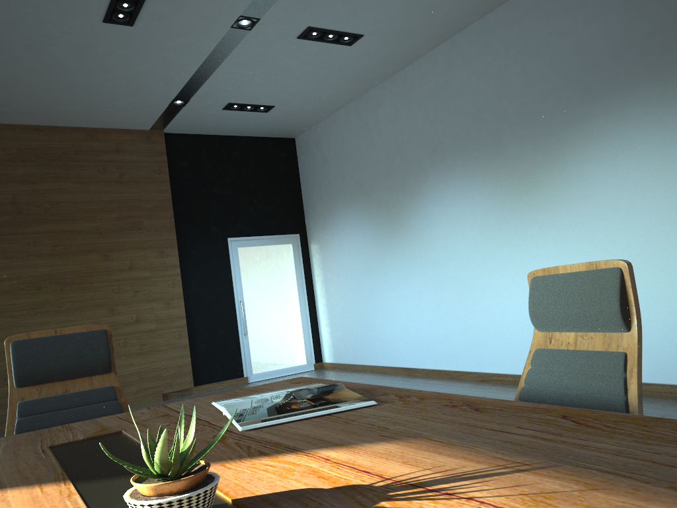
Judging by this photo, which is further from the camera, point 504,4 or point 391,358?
point 391,358

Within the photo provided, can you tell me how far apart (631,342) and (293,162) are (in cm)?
816

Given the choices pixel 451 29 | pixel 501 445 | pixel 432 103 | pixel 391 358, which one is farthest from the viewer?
pixel 391 358

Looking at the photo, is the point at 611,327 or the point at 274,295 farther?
the point at 274,295

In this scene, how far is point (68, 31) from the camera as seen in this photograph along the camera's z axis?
5.15 m

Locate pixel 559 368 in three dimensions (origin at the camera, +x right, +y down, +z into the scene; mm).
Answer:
(685, 272, 1815)

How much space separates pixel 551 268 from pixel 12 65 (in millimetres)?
5771

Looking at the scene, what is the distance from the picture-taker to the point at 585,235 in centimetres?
514

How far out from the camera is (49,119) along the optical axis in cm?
722

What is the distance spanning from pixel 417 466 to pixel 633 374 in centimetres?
86

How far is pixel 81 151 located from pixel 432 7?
15.7 ft

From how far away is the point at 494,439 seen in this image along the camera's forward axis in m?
1.15

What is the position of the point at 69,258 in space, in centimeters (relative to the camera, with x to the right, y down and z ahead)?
(-342, -28, 743)

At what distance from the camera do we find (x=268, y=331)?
890cm

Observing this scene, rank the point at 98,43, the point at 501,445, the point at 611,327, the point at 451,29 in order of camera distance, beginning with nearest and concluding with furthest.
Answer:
1. the point at 501,445
2. the point at 611,327
3. the point at 98,43
4. the point at 451,29

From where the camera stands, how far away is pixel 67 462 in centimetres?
144

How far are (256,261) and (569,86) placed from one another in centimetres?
518

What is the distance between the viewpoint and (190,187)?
27.7ft

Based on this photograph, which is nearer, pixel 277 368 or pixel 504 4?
pixel 504 4

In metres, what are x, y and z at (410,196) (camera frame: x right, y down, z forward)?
(0.87, -1.02, 7.11)

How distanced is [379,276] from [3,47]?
482 centimetres

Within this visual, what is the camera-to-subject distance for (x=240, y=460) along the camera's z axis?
4.03 ft

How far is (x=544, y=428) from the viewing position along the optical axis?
1.18 meters
